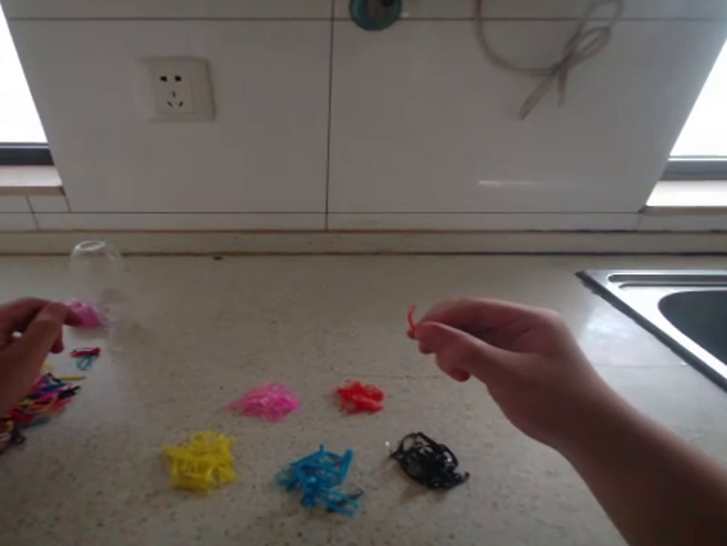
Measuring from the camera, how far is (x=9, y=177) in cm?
63.0

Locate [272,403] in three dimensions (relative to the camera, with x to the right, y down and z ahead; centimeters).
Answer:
(-7.6, 14.1, 37.9)

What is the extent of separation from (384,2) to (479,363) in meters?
0.467

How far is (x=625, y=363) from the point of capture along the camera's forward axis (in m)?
0.480

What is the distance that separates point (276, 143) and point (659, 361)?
527mm

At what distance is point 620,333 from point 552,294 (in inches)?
3.92

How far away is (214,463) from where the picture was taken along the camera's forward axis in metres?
0.317

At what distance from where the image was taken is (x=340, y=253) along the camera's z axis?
2.298 ft

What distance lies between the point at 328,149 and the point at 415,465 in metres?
0.488

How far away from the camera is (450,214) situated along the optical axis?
2.249 feet

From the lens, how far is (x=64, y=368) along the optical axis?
41.0cm

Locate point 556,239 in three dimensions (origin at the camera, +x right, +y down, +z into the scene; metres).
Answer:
(0.275, -0.064, 0.735)

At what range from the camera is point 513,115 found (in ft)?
1.993

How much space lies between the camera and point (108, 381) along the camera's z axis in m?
0.400

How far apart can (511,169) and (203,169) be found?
0.405 m

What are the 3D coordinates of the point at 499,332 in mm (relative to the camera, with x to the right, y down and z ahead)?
(74, 44, 275)

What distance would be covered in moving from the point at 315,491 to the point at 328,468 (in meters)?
0.024

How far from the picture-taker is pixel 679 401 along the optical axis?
433mm
